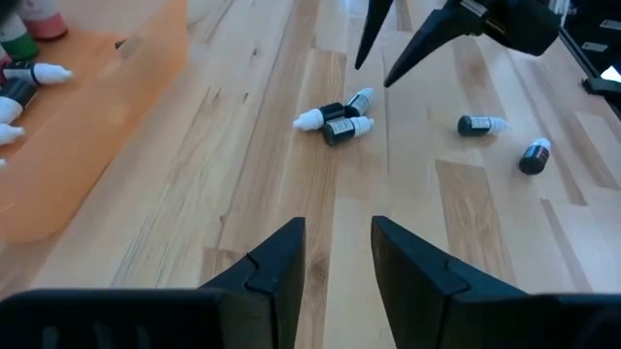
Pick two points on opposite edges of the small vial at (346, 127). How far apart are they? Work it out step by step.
Actual size ≈ 4.8 cm
Opposite edges: (323, 136), (372, 119)
Size in the image = √((372 − 323)² + (136 − 119)²) = 52 px
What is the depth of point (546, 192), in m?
0.276
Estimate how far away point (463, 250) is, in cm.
23.1
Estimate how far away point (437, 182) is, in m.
0.267
